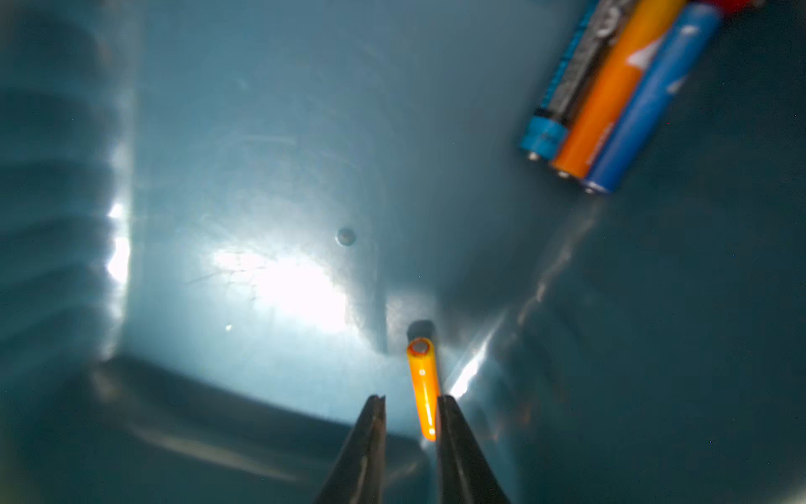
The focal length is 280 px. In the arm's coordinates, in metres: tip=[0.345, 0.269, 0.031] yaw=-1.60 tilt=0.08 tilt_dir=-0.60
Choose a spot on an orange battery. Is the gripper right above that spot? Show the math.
Orange battery: at (422, 379)
Going straight down, the gripper lands at: (402, 365)
Error right in the picture ≈ 0.007 m
Error up in the picture ≈ -0.002 m
Picture right, in the arm's axes = (cos(yaw), sin(yaw)) = (cos(-1.60), sin(-1.60)) = (-0.029, -1.000)
Picture up, in the arm's axes = (-sin(yaw), cos(yaw)) = (1.000, -0.029)
Move = error right × picture right + error up × picture up = 0.007 × (-0.029, -1.000) + (-0.002) × (1.000, -0.029) = (-0.002, -0.007) m
Target = tip + move = (0.345, 0.269) + (-0.002, -0.007) = (0.343, 0.262) m
Length of the move = √((-0.002)² + (-0.007)²) = 0.007 m
Lined up (within 0.02 m)? 0.007 < 0.02, so yes
